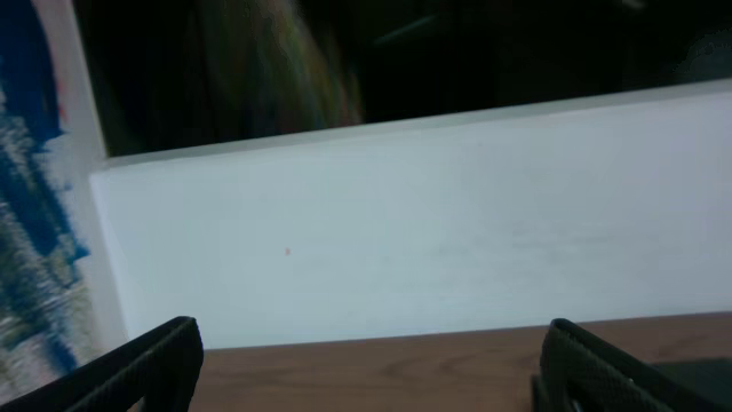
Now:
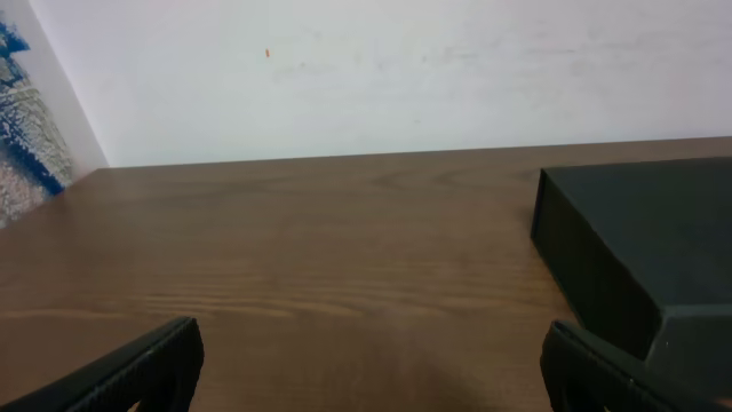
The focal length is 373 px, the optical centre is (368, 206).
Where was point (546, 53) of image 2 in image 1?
[524, 246]
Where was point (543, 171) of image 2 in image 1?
[532, 378]
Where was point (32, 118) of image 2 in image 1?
[77, 314]
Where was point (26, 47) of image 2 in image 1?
[88, 253]
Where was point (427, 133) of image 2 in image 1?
[429, 316]
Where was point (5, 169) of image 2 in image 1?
[42, 367]
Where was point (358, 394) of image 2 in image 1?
out of view
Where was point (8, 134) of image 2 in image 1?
[54, 332]
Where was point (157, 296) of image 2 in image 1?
out of view
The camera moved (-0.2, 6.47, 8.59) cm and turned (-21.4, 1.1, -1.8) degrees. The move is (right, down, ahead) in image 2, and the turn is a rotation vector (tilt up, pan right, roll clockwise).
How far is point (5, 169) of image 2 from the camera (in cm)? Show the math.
Match in image 1: (42, 367)
Lens distortion: small
Corrected for the turn = (42, 367) rotated by (21.4, -1.1, 1.8) degrees = (53, 210)
Shift in x = 53 - 5 = 48 px
Pixels from centre = 53 - 368 = -315 px
Depth = (focal length × move right - pixels from centre × move ahead) / shift = (373 × (-0.2) - (-315) × 8.59) / 48 = (-74.6 - (-2705.85)) / 48 = 2631.25 / 48 = 54.8 cm
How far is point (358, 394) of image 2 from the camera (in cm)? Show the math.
Match in image 1: out of view, so can't triangulate
Depth ≈ 25.5 cm
